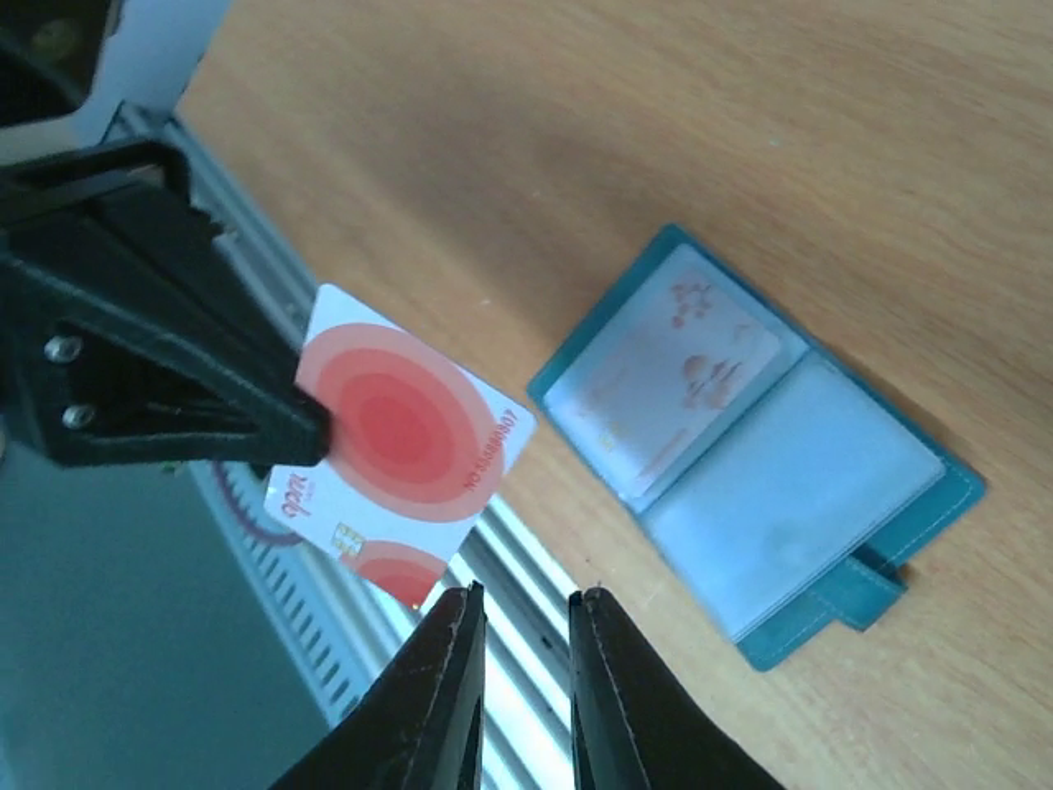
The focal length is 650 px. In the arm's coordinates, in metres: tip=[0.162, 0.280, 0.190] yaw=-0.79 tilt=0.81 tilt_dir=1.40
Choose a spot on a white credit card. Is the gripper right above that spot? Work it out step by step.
White credit card: pixel (430, 440)
Spot straight below the gripper: (760, 555)
Error right in the picture: about -0.041 m
Error up in the picture: about 0.031 m
Picture right, in the arm's axes = (cos(yaw), sin(yaw)) = (cos(-0.79), sin(-0.79)) = (0.704, -0.710)
Picture up, in the arm's axes = (-sin(yaw), cos(yaw)) = (0.710, 0.704)
Move = error right * picture right + error up * picture up = -0.041 * (0.704, -0.710) + 0.031 * (0.710, 0.704) = (-0.007, 0.051) m
Target = tip + move = (0.162, 0.280) + (-0.007, 0.051) = (0.155, 0.331) m
Distance to move = sqrt((-0.007)^2 + 0.051^2) = 0.051 m
Lined up (within 0.02 m)? 0.051 >= 0.02, so no
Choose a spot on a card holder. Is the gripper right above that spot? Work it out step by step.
Card holder: pixel (798, 489)
Spot straight below the gripper: (760, 555)
Error right in the picture: about 0.014 m
Error up in the picture: about 0.023 m
Picture right, in the arm's axes = (cos(yaw), sin(yaw)) = (cos(-0.79), sin(-0.79)) = (0.704, -0.710)
Picture up, in the arm's axes = (-sin(yaw), cos(yaw)) = (0.710, 0.704)
Move = error right * picture right + error up * picture up = 0.014 * (0.704, -0.710) + 0.023 * (0.710, 0.704) = (0.026, 0.006) m
Target = tip + move = (0.162, 0.280) + (0.026, 0.006) = (0.188, 0.286) m
Distance to move = sqrt(0.026^2 + 0.006^2) = 0.027 m
Lined up (within 0.02 m)? 0.027 >= 0.02, so no
